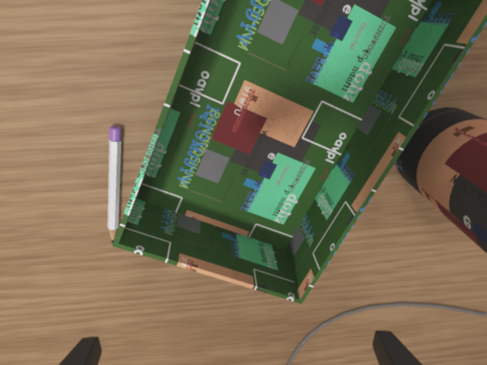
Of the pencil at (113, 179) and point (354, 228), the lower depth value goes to the pencil at (113, 179).
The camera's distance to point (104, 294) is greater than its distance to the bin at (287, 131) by fifty-six millimetres.
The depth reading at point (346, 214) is two hundred forty-four millimetres.
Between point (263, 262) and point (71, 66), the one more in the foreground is point (71, 66).
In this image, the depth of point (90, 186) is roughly two hundred eighty millimetres.
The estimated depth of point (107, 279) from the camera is three hundred nineteen millimetres.
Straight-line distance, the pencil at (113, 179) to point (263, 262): one hundred twenty-eight millimetres.
